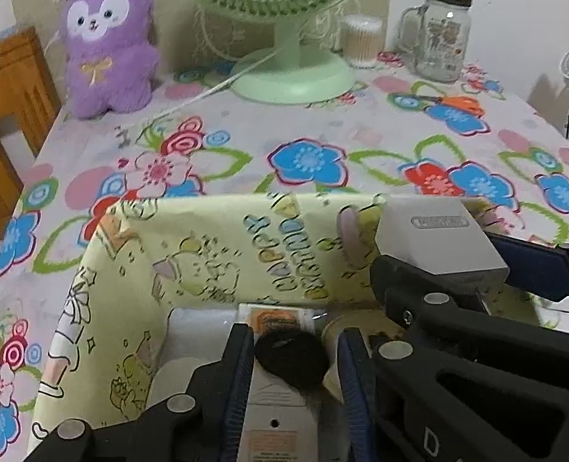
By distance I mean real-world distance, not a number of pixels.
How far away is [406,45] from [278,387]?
565mm

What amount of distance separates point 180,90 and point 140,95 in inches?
2.42

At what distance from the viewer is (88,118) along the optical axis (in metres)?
0.436

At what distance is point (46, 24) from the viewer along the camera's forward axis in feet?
1.298

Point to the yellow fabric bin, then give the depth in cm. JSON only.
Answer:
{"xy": [193, 254], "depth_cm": 18.7}

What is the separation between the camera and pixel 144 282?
18.7 centimetres

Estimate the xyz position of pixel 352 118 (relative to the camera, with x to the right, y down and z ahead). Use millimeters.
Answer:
(78, -130, 401)

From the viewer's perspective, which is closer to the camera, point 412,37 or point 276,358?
point 276,358

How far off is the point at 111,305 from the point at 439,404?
148 mm

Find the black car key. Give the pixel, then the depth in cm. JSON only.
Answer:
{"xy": [291, 359], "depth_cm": 17.9}

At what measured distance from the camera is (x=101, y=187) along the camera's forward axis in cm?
33.2

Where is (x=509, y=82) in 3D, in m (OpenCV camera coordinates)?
(0.512, -0.345, 0.672)

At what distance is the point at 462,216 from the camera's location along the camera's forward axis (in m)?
0.137

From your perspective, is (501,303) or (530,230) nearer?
(501,303)

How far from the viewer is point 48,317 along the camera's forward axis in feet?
0.760

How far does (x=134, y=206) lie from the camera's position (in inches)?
6.56

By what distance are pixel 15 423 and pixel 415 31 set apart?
65.7cm

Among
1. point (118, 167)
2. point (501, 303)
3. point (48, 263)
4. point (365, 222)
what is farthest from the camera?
point (118, 167)

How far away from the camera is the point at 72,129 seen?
42.1 cm
